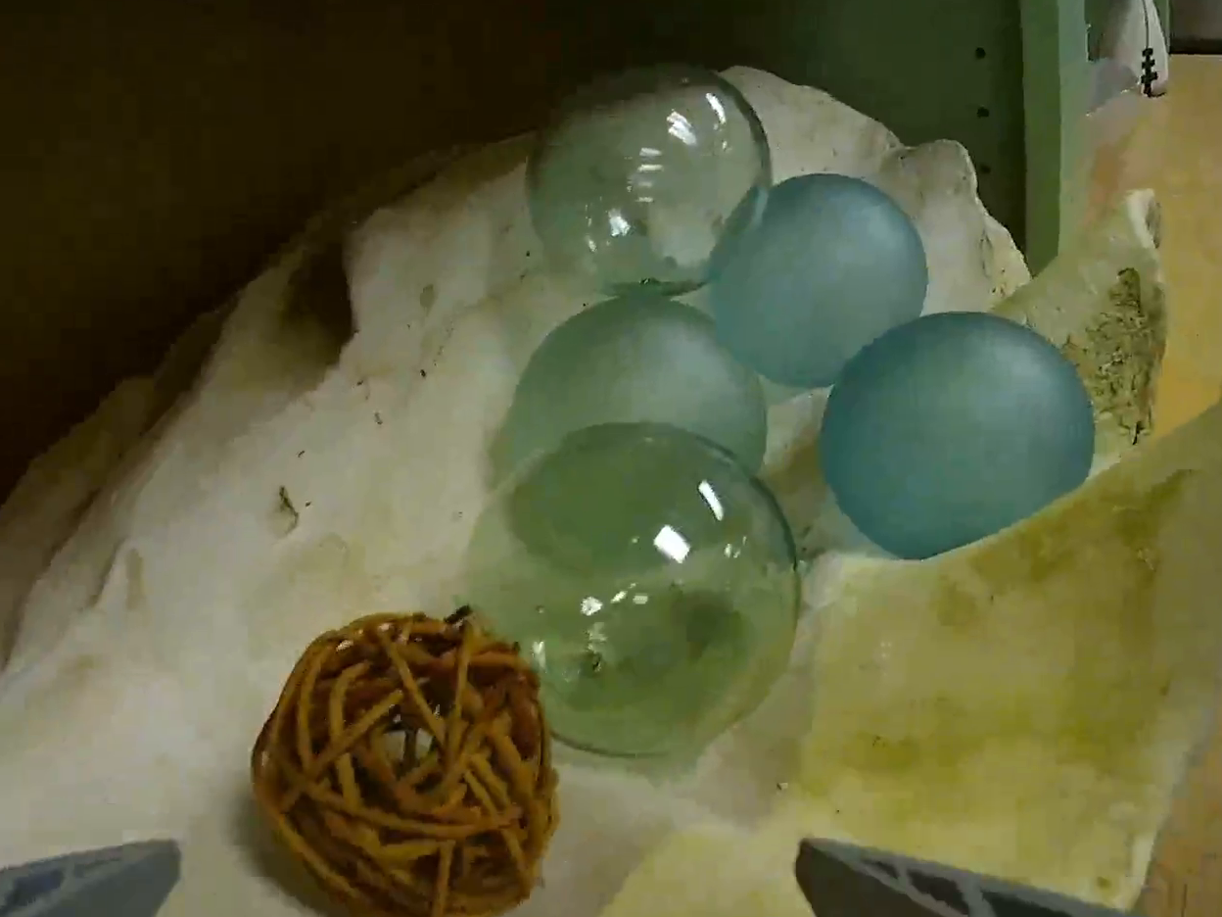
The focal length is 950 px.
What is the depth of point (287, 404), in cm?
34.2
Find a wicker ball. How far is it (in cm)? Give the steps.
Position in the image: (399, 766)
Endpoints: (253, 780), (551, 761)
Span in pixels = sqrt((551 - 253)^2 + (780 - 761)^2) = 299 px
Actual span: about 7.2 cm
Depth = focal length * actual span / span in pixels = 950 * 7.2 / 299 = 22.9 cm
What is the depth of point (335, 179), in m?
0.452
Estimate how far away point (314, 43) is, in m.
0.425
